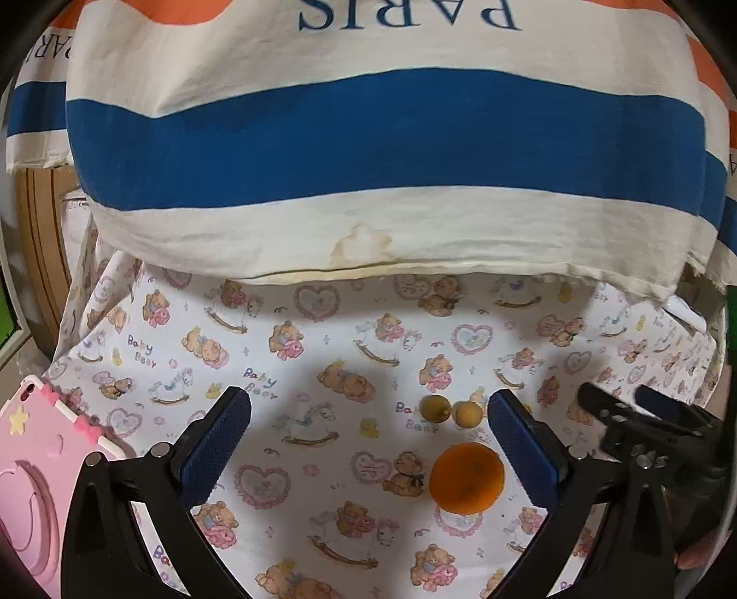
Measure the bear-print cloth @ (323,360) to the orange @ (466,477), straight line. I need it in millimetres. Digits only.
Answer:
145
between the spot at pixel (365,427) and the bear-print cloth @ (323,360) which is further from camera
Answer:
bear-print cloth @ (323,360)
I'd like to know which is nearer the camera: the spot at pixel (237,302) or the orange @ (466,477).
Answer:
orange @ (466,477)
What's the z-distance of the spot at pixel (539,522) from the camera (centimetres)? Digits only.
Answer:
13.5
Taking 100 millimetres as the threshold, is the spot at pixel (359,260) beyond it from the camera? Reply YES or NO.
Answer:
YES
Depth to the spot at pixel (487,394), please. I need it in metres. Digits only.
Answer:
0.239
